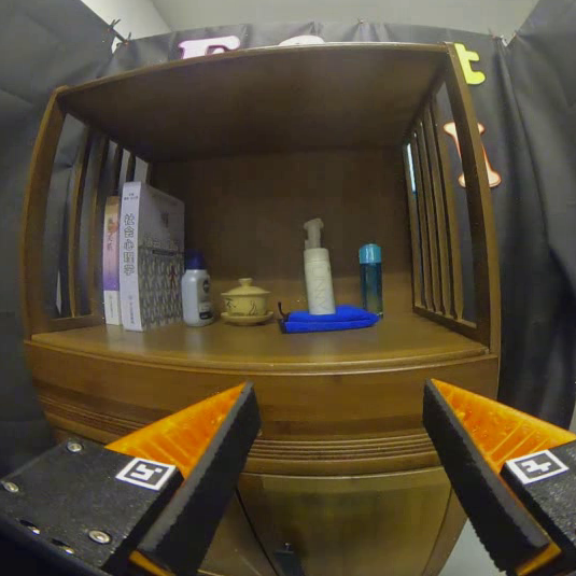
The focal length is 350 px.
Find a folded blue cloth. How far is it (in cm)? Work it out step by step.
Position in the image: (328, 320)
Endpoints: (281, 324), (378, 315)
Apparent span = sqrt((378 - 281)**2 + (324 - 315)**2) = 97 px
Actual span ~ 14.0 cm
Distance from the camera = focal length * actual span / apparent span = 350 * 14.0 / 97 = 50.5 cm
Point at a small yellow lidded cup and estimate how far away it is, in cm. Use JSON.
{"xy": [244, 304], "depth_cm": 53.4}
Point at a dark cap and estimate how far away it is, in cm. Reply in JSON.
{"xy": [195, 262], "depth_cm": 54.0}
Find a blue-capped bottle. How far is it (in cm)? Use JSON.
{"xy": [370, 277], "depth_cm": 56.6}
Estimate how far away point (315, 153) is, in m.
0.69
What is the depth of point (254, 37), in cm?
128.4
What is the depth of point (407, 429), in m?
0.29
